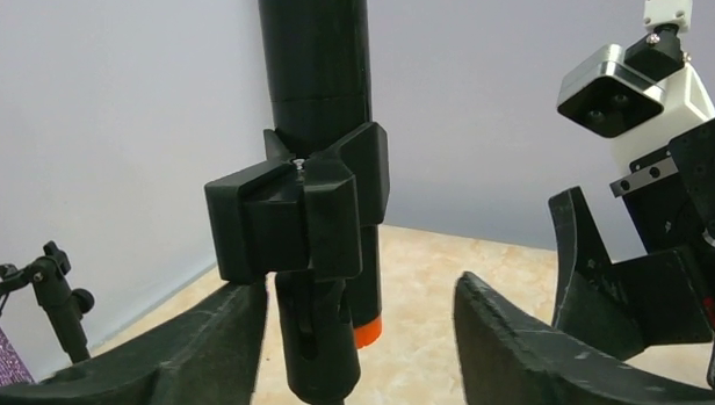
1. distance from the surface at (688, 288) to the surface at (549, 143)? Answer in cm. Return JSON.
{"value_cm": 48.0}
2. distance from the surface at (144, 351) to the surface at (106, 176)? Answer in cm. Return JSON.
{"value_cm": 59.6}
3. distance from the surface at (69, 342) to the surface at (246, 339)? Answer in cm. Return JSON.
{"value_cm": 34.1}
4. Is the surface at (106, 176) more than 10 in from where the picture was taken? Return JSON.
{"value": true}
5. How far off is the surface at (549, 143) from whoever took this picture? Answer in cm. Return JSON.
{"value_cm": 70.7}
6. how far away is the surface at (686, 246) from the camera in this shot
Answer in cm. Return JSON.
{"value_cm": 26.1}
